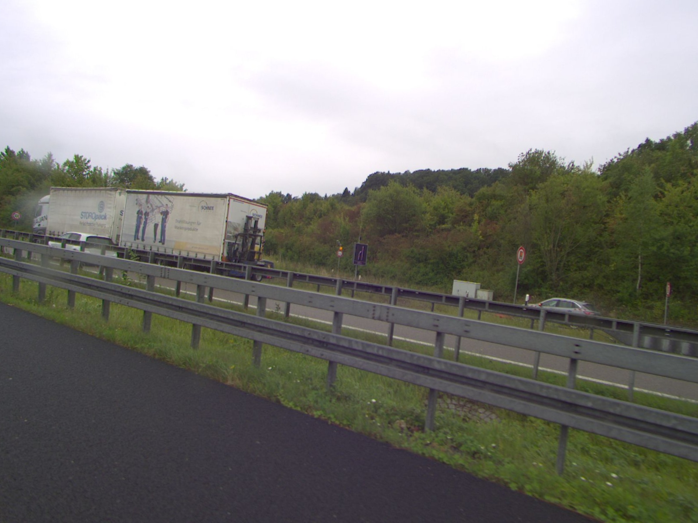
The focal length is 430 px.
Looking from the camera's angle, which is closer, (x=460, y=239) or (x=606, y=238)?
(x=606, y=238)

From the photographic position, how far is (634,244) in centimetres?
2946

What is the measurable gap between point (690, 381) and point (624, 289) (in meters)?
30.8

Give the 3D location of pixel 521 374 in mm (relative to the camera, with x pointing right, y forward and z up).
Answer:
(2898, 7150, -1818)

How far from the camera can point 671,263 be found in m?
29.5

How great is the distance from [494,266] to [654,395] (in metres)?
36.5

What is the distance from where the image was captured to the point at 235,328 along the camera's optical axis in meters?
5.74

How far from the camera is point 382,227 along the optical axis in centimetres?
5956

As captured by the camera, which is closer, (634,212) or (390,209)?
(634,212)

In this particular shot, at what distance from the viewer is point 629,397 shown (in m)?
6.20

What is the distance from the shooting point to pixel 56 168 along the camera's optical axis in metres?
59.4

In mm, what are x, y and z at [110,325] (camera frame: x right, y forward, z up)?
(-4134, 7462, -1069)

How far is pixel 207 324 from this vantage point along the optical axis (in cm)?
607

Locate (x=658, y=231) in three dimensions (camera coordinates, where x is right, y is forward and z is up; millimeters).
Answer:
(19831, 27432, 1855)

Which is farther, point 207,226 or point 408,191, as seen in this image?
point 408,191

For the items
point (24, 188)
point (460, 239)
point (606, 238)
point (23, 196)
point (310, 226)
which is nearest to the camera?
point (606, 238)

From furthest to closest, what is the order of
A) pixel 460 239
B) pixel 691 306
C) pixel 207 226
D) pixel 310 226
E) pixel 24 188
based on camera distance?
1. pixel 310 226
2. pixel 24 188
3. pixel 460 239
4. pixel 691 306
5. pixel 207 226

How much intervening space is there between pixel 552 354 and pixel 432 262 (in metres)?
41.9

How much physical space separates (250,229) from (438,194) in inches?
1681

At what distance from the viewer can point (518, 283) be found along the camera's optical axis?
36.0 m

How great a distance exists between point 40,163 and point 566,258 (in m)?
67.0

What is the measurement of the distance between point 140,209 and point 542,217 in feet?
93.8

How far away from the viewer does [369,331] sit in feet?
31.8
